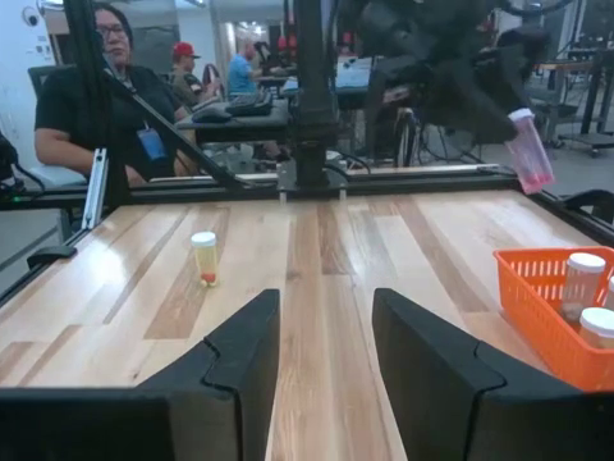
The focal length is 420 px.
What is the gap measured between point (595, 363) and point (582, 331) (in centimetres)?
2.7

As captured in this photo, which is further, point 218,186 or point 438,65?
point 218,186

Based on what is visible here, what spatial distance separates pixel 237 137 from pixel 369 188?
615 mm

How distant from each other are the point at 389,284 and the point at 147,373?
26.6cm

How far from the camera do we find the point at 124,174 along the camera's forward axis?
741 millimetres

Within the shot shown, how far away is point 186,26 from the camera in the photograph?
3270mm

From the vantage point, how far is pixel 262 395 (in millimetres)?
77

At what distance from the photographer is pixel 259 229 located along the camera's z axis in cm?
63.1

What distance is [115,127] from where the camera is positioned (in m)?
0.70

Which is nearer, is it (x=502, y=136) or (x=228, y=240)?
(x=502, y=136)

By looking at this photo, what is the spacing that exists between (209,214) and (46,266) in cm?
25.7

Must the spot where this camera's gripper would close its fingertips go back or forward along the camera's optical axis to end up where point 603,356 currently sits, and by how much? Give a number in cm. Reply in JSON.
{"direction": "forward", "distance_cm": 16.6}

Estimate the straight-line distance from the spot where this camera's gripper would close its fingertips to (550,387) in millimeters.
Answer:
58

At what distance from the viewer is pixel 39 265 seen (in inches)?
21.36

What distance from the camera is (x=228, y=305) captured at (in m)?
0.44

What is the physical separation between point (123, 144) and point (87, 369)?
1.602 feet

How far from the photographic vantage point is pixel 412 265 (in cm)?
50.9

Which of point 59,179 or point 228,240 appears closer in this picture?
point 228,240

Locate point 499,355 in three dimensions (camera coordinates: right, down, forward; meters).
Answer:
(0.032, 0.021, 0.070)

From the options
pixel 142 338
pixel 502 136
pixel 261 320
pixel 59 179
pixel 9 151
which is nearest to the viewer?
pixel 261 320

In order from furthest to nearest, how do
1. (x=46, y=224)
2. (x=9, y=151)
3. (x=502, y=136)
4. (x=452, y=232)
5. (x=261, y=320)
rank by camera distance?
(x=46, y=224)
(x=9, y=151)
(x=452, y=232)
(x=502, y=136)
(x=261, y=320)

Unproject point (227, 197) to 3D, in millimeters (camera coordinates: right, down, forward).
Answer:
(-149, -60, 765)

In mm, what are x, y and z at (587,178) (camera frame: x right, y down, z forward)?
(2100, -388, 3186)

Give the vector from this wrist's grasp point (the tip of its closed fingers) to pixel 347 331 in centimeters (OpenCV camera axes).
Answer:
(3.2, 7.6, 28.7)

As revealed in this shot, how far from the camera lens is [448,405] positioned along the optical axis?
0.07 m

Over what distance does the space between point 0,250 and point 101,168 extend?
2.46m

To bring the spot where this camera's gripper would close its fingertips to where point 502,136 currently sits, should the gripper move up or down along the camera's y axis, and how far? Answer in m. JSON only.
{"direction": "up", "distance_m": 0.093}
